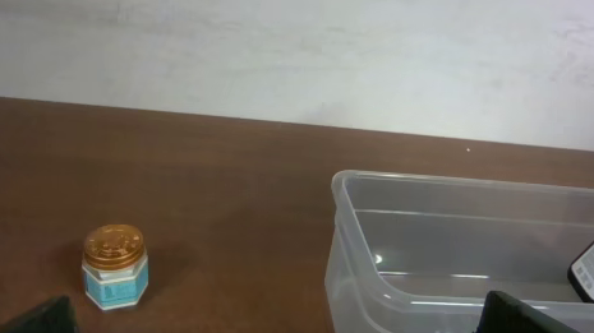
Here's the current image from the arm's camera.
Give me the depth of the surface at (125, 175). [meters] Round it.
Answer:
around 0.45 m
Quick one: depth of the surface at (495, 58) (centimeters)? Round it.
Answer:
around 64 cm
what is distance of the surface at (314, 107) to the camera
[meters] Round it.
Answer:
around 0.64 m
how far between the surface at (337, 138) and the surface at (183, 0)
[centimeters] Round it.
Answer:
around 29 cm
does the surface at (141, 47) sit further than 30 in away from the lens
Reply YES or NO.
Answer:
NO
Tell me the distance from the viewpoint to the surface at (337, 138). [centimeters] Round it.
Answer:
around 62 cm
